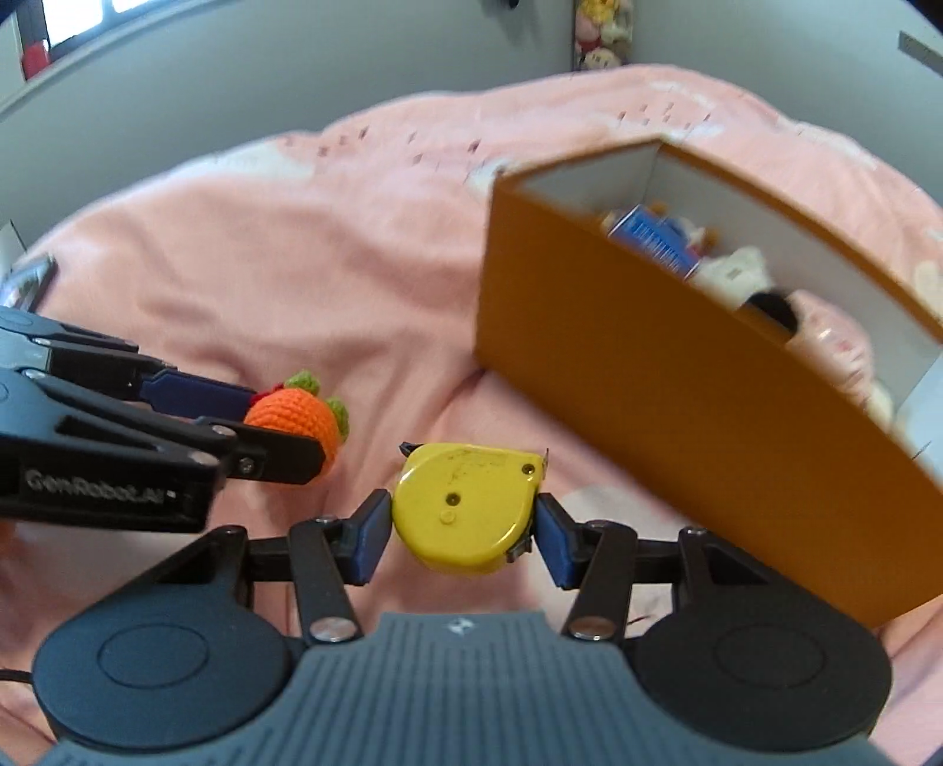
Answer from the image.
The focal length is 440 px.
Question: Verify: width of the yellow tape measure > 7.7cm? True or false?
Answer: False.

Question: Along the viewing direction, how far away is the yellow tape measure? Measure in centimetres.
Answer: 13.0cm.

